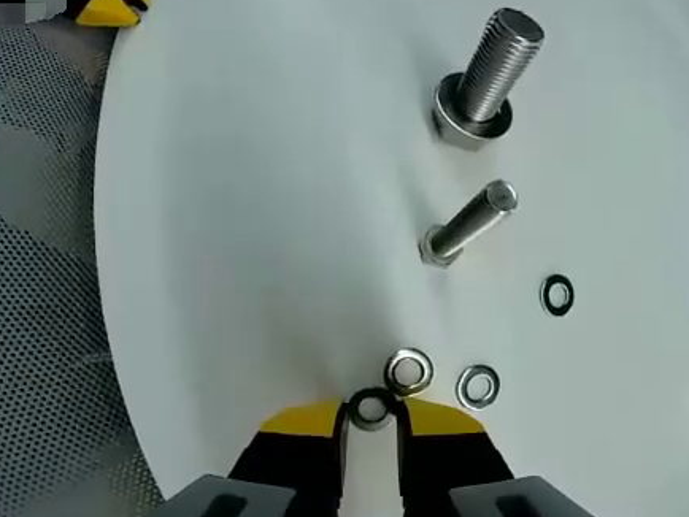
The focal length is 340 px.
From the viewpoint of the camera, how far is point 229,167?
0.143 m

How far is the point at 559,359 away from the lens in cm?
12.6

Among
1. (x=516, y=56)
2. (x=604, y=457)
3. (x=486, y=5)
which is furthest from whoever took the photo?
(x=486, y=5)

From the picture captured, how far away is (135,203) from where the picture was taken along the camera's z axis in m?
0.141

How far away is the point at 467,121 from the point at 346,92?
0.196 feet

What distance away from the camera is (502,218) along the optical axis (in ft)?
0.271

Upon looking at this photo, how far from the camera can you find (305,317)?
0.432 ft

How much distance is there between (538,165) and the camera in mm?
142

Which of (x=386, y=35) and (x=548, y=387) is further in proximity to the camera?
(x=386, y=35)

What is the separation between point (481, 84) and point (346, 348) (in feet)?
0.377

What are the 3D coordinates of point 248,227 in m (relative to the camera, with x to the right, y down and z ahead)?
(-0.041, -0.013, 0.138)

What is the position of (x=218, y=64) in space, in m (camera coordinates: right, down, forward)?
(-0.071, -0.108, 0.156)

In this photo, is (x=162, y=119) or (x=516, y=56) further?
(x=162, y=119)

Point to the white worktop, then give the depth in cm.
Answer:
(243, 160), 14.4 cm

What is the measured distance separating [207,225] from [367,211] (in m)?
0.070

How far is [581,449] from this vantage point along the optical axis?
0.385 ft

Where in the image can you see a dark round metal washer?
[370, 409]

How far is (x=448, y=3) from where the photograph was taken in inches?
6.42

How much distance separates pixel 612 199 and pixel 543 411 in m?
0.118
